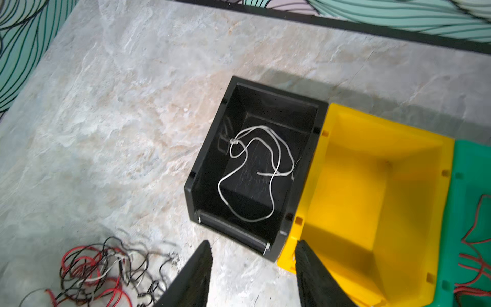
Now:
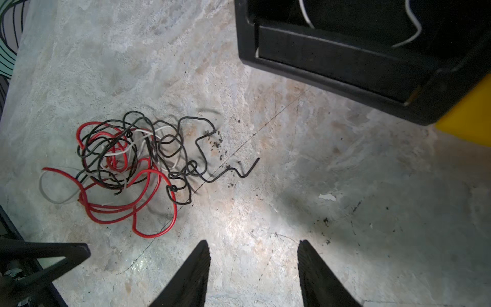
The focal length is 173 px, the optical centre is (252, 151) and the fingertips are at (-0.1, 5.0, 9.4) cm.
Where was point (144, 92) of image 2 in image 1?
[118, 220]
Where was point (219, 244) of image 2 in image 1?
out of view
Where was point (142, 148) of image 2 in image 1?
[113, 269]
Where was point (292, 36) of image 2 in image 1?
[216, 221]
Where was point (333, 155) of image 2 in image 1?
[243, 268]
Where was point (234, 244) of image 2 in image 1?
out of view
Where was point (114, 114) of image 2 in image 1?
[88, 238]
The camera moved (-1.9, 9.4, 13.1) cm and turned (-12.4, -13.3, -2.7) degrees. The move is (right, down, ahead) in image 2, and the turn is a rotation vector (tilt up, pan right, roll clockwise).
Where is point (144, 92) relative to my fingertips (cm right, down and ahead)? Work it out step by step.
Same point in image 1: (118, 220)
Lens distortion: small, but non-square pixels can throw off triangulation
Estimated depth ~ 20.1 cm
Right of the camera ~ -12.6 cm
Down from the camera ~ -6.4 cm
Offset = (right, down, depth) - fingertips = (-12.6, -6.4, 20.1) - (-0.1, 5.0, 9.4) = (-12.5, -11.4, 10.7) cm
Is that point where the fingertips would close? no
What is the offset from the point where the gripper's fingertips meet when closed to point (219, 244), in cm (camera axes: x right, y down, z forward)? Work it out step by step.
Same point in image 1: out of view, so can't triangulate
Estimated depth ~ 15.8 cm
Right of the camera ~ -3.0 cm
Down from the camera ~ 8.0 cm
Offset = (right, down, depth) - fingertips = (-3.0, 8.0, 15.8) - (-0.1, 5.0, 9.4) = (-2.9, 3.0, 6.4) cm
Is that point where the fingertips would close? no
